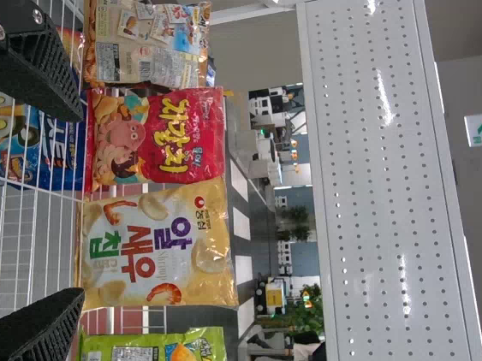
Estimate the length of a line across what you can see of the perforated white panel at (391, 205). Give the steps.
Actual span ≈ 19.1 cm
Opposite edges: (316, 213), (457, 199)
Apparent span = √((457 − 316)² + (213 − 199)²) = 142 px
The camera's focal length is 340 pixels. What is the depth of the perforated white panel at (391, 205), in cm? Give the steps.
Depth = focal length × actual span / apparent span = 340 × 19.1 / 142 = 45.7 cm
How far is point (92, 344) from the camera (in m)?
0.46
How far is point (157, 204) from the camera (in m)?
0.49
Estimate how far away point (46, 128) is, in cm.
52.9
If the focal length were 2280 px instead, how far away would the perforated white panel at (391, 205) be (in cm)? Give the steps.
Depth = focal length × actual span / apparent span = 2280 × 19.1 / 142 = 306.7 cm
